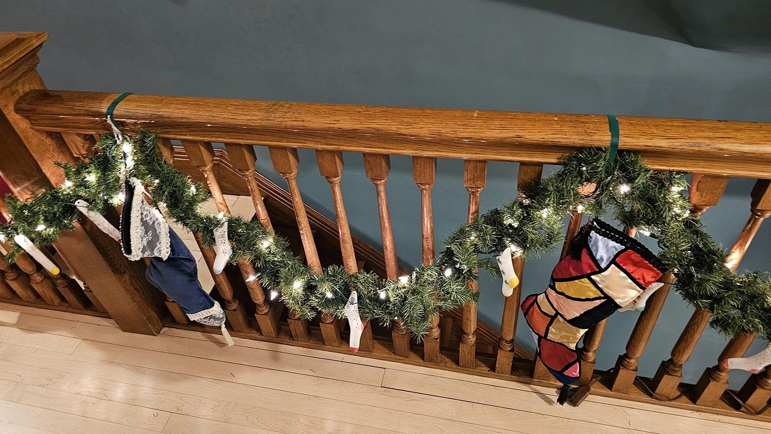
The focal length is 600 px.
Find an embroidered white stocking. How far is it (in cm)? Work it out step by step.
Location: (354, 322)
Opposite edges: (352, 291), (355, 351)
Apparent size = √((355 − 352)² + (351 − 291)²) = 60 px
Real size ≈ 17.2 cm
Depth = focal length × real size / apparent size = 600 × 17.2 / 60 = 172.0 cm
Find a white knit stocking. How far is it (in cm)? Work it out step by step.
Location: (221, 247)
Opposite edges: (218, 273), (224, 219)
Apparent size = √((224 − 218)² + (273 − 219)²) = 54 px
Real size ≈ 14.8 cm
Depth = focal length × real size / apparent size = 600 × 14.8 / 54 = 164.4 cm
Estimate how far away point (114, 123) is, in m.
1.453
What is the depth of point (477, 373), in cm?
185.9
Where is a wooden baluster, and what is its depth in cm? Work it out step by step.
Location: (655, 304)
Opposite edges: (615, 390), (712, 176)
Apparent size = √((712 − 615)² + (390 − 176)²) = 235 px
Real size ≈ 62.8 cm
Depth = focal length × real size / apparent size = 600 × 62.8 / 235 = 160.3 cm
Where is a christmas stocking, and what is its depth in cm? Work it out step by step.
Location: (586, 295)
Opposite edges: (541, 361), (628, 236)
Apparent size = √((628 − 541)² + (361 − 236)²) = 152 px
Real size ≈ 36.2 cm
Depth = focal length × real size / apparent size = 600 × 36.2 / 152 = 142.9 cm
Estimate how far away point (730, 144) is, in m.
1.182
